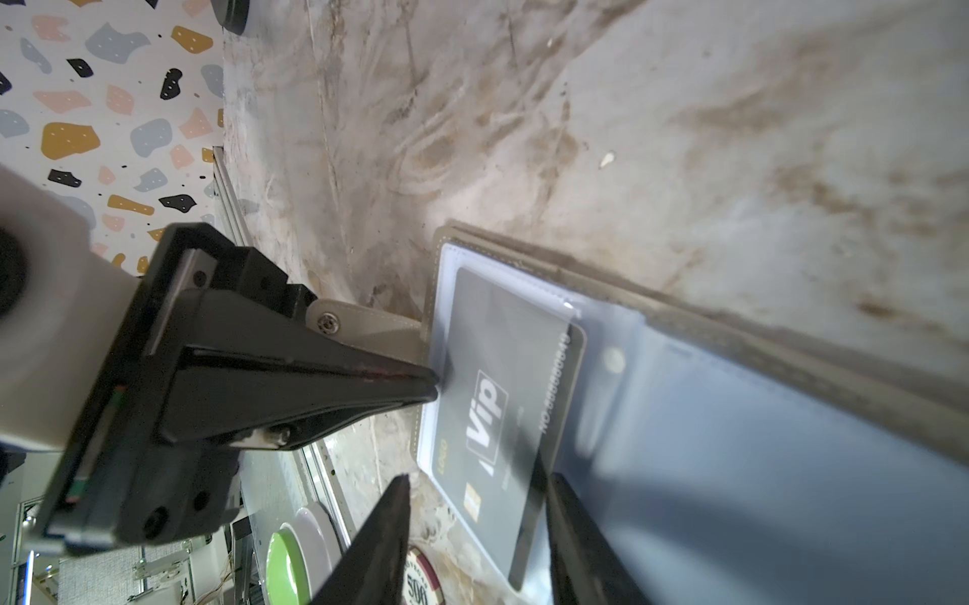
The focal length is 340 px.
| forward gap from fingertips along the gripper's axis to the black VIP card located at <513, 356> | 2.0 cm |
